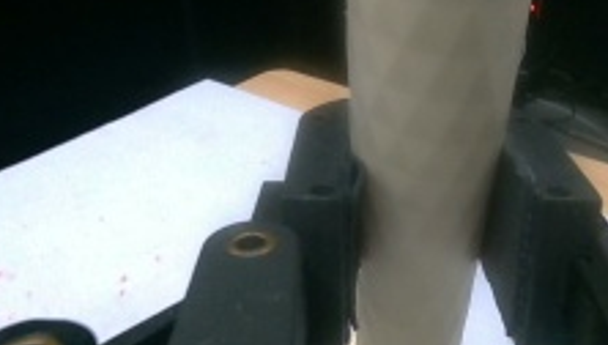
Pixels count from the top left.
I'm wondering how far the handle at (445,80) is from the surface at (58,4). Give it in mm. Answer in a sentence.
A string stretched from the surface at (58,4) to the handle at (445,80) would measure 1241 mm.

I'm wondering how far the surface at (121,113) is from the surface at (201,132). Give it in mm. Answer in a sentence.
A string stretched from the surface at (201,132) to the surface at (121,113) would measure 889 mm.

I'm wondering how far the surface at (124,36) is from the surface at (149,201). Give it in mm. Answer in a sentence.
A string stretched from the surface at (149,201) to the surface at (124,36) would measure 948 mm.

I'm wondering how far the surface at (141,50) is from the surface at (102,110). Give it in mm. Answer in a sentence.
A string stretched from the surface at (102,110) to the surface at (141,50) would measure 155 mm.

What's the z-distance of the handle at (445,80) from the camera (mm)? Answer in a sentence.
The distance between the lens and the handle at (445,80) is 72 mm.

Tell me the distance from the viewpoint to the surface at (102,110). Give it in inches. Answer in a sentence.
The surface at (102,110) is at a depth of 52 in.

